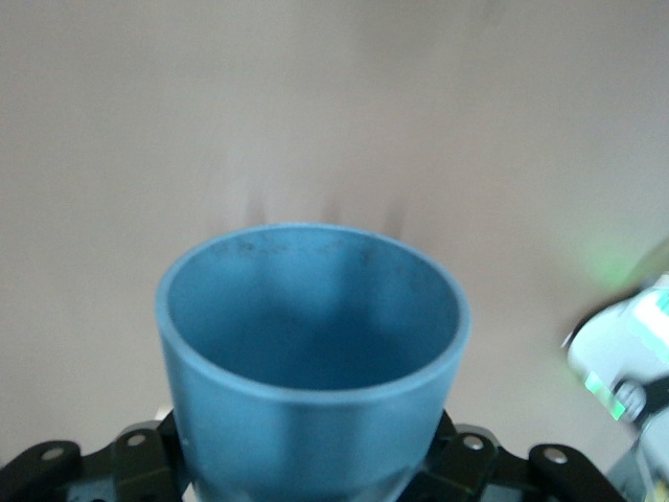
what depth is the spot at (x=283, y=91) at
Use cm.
approx. 38.5 centimeters
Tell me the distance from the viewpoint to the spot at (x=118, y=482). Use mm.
approx. 90 millimeters
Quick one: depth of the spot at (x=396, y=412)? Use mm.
approx. 91 millimeters
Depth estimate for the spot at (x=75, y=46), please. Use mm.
approx. 357 millimeters
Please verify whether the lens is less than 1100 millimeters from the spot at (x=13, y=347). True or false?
true
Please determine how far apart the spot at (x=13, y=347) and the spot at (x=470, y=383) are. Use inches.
approx. 26.6 inches
